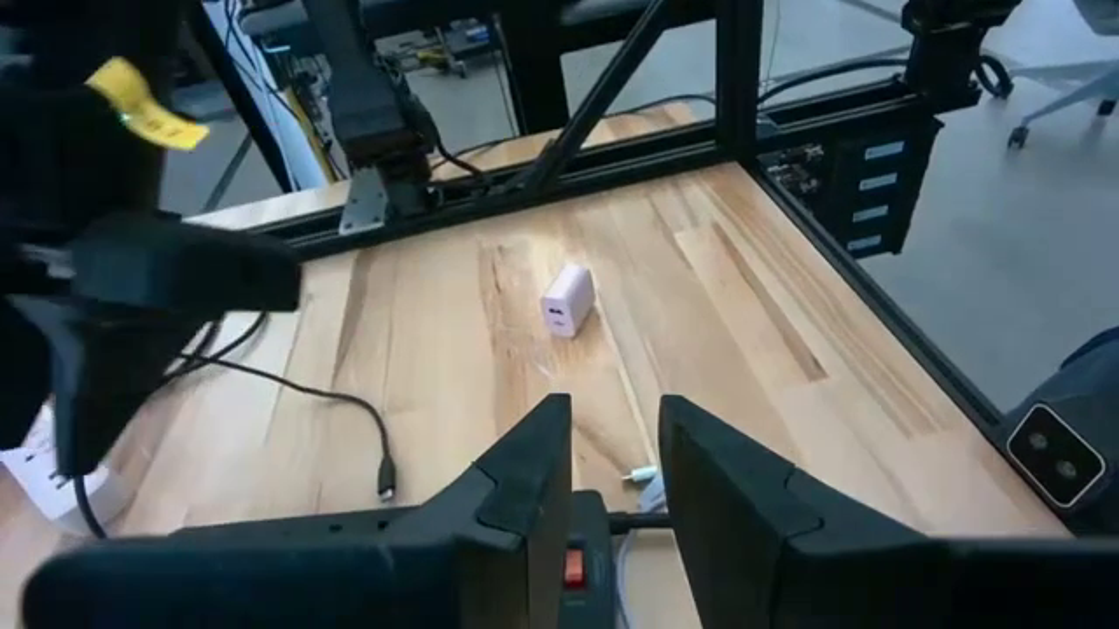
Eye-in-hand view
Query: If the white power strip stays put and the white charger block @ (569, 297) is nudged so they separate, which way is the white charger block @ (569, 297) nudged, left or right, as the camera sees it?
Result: Right
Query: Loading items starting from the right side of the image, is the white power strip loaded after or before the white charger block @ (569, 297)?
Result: After
